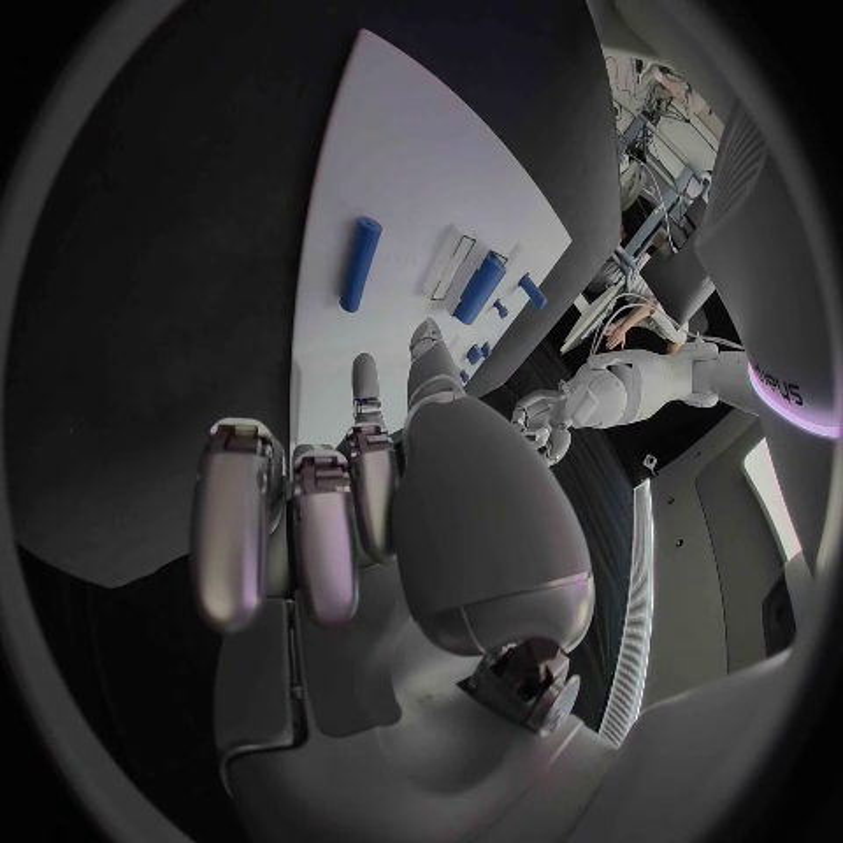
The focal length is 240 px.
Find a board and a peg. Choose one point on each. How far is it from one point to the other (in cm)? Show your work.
Board: at (422, 176), depth ~ 11.8 cm
Peg: at (360, 264), depth ~ 12.9 cm
Gap in the image plane ~ 5.9 cm
Depth gap = 12.9 - 11.8 = 1.1 cm
Total distance = sqrt(gap in the image plane**2 + depth gap**2) = sqrt(5.9**2 + 1.1**2) = 6.0 cm
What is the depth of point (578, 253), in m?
0.35
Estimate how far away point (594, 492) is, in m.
1.83
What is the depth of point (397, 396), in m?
0.34
